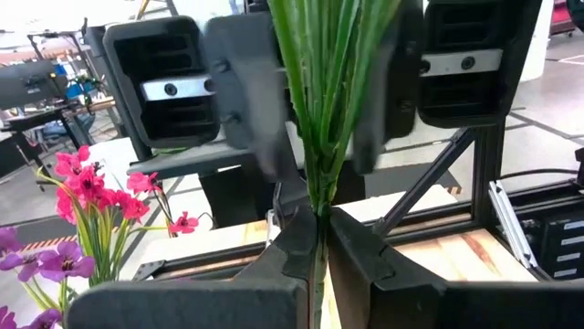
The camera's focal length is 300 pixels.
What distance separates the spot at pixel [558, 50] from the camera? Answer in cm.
About 411.8 cm.
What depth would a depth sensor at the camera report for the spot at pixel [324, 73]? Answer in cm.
It's about 8.7 cm away.
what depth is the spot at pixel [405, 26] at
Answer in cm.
Depth: 11.4 cm.
